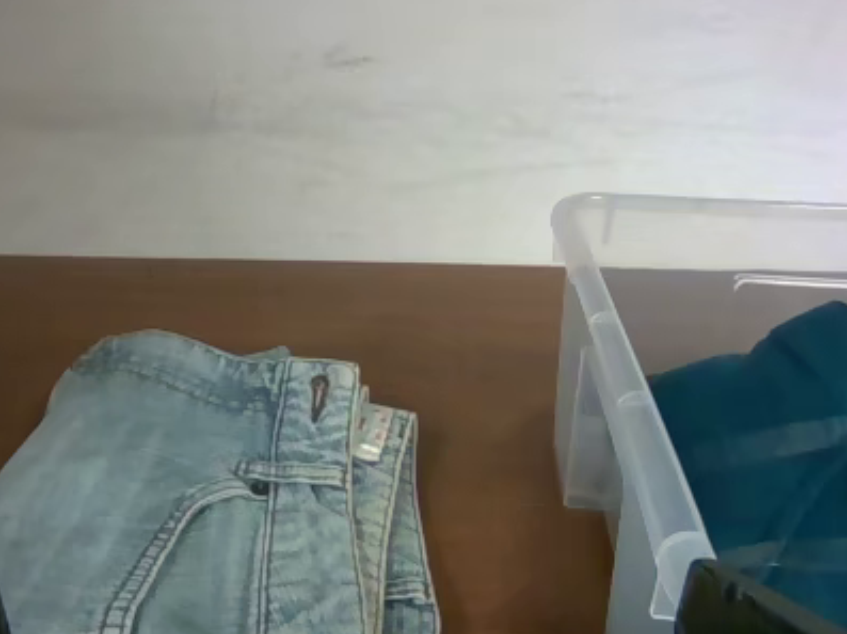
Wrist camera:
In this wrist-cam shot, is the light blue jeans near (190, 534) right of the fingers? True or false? False.
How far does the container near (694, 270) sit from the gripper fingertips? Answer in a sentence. The container near (694, 270) lies roughly 330mm from the fingertips.
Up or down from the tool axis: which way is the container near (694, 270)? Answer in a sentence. In gripper coordinates, pointing straight at the container near (694, 270) requires the gripper to move down.
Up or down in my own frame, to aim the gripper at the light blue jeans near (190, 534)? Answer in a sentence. For pointing at the light blue jeans near (190, 534), the required vertical shift in the gripper's own frame is down.
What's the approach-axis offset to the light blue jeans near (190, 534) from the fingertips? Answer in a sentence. The approach-axis offset between the TCP and the light blue jeans near (190, 534) is 161mm.
